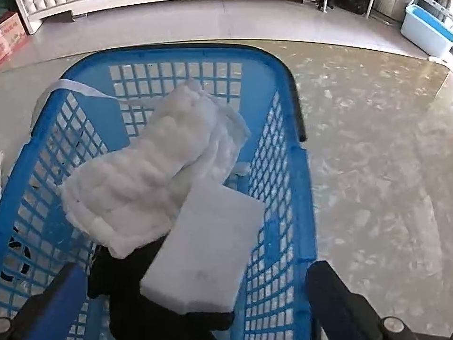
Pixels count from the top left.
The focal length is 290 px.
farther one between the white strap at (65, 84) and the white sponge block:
white strap
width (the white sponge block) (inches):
2.0
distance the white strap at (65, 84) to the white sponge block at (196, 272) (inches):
6.4
